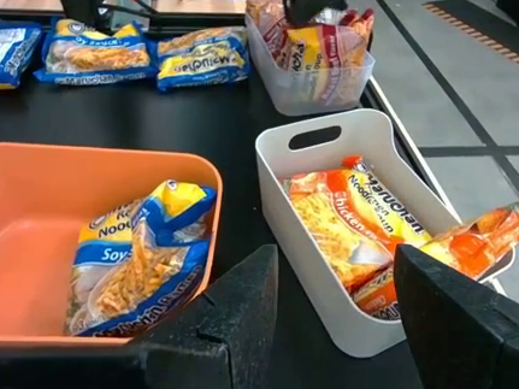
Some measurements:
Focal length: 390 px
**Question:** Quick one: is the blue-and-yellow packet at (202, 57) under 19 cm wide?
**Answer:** Yes.

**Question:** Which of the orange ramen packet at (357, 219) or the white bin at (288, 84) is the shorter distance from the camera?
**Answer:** The orange ramen packet, I think.

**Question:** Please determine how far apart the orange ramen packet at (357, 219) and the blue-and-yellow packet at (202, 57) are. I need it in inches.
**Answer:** I get 12.6 in.

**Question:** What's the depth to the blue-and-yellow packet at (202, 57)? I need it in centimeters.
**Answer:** Estimated at 51.0 cm.

